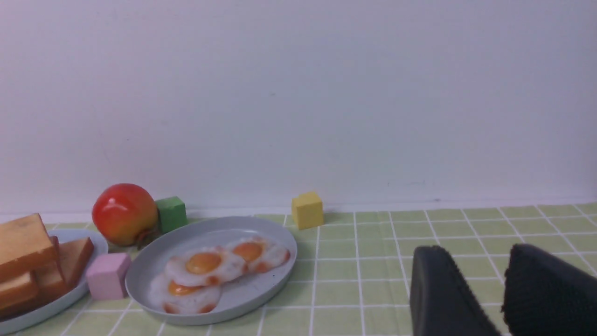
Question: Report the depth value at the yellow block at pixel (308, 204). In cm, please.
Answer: approx. 54.3 centimetres

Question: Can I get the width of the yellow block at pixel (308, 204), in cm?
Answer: approx. 4.1 centimetres

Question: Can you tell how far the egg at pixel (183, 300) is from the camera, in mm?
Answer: approx. 428 millimetres

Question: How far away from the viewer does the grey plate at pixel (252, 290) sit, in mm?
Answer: approx. 444 millimetres

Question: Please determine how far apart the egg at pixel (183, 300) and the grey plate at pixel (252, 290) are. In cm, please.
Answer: approx. 6.9 centimetres

